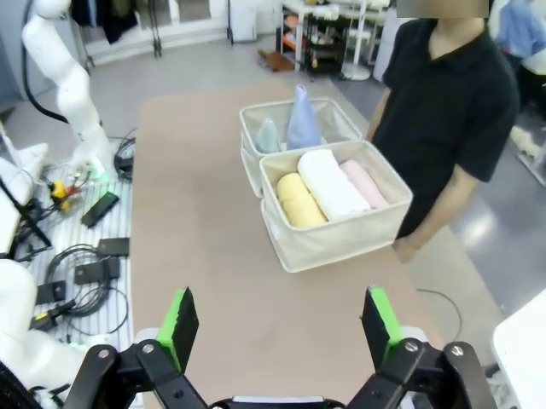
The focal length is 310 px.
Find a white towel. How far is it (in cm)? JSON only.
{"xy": [338, 198], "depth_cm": 61.6}
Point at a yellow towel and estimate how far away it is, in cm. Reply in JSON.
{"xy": [304, 213], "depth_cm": 66.1}
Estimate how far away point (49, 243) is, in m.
0.724
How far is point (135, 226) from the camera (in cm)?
71.4
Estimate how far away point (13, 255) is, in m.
0.766
